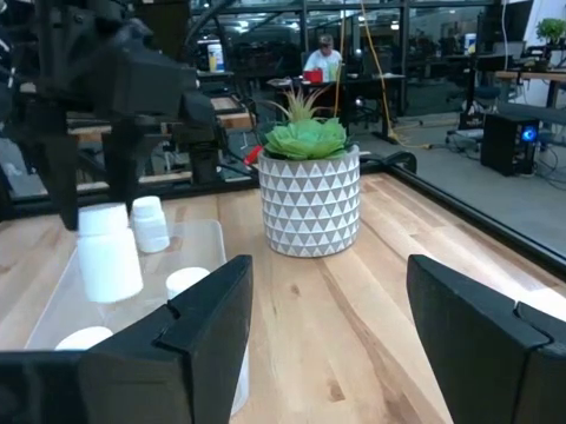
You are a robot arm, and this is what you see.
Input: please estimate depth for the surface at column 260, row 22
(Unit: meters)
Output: 3.905
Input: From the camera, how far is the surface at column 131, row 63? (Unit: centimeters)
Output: 22.6
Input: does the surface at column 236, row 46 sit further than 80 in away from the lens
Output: Yes.
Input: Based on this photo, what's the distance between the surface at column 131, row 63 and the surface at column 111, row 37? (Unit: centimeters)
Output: 4.4
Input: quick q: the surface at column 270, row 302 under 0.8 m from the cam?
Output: Yes.
